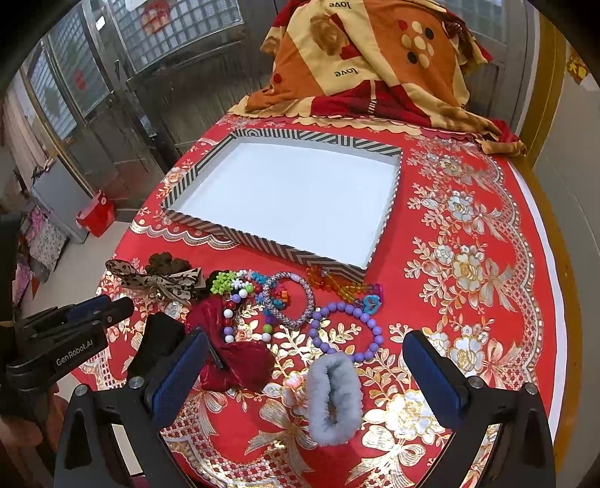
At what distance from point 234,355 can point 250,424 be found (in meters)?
0.075

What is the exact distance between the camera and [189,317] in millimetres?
226

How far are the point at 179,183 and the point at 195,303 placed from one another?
219 mm

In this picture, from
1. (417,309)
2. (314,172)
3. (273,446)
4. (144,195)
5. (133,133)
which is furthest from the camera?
(144,195)

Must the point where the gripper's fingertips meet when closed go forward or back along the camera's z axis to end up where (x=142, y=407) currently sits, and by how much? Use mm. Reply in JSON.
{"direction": "back", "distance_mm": 77}

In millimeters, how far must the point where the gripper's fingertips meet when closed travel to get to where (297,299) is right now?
119

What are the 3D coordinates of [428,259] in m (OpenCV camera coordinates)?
(0.151, -0.008, 0.247)

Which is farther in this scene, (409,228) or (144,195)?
(144,195)

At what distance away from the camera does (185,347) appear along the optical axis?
0.294ft

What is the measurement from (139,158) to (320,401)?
153.0 centimetres

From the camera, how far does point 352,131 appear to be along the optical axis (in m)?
0.404

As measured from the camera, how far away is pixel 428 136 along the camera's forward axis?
1.233ft

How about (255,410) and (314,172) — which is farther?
(314,172)

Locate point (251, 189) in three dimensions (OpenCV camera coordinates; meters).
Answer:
(-0.081, -0.121, 0.343)

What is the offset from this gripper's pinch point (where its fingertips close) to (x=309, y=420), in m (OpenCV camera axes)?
(0.004, 0.081, 0.020)

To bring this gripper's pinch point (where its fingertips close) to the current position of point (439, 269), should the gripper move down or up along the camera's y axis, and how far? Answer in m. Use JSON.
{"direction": "up", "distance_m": 0.032}

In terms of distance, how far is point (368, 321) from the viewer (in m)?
0.217

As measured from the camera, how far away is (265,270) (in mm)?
271

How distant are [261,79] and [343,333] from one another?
875mm

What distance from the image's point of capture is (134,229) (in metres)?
0.343

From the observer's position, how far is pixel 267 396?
0.200 meters

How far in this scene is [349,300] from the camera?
233mm

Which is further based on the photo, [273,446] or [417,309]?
[417,309]

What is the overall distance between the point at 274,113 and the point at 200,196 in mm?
300

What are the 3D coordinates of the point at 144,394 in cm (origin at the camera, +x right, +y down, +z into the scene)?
(-5.6, 4.5, 5.8)

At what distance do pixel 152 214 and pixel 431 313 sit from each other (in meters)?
0.468

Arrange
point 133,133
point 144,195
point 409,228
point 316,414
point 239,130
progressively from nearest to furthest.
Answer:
point 316,414 → point 409,228 → point 239,130 → point 133,133 → point 144,195
